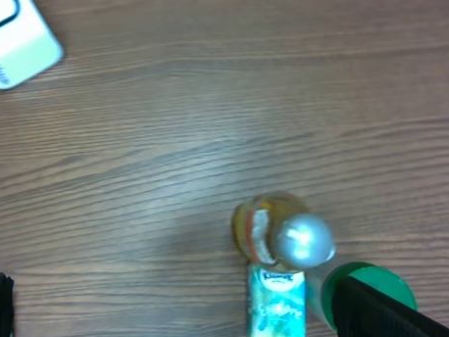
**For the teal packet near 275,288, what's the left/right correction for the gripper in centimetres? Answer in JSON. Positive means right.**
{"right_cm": 9.1}

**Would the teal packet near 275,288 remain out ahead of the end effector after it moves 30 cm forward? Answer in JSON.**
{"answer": false}

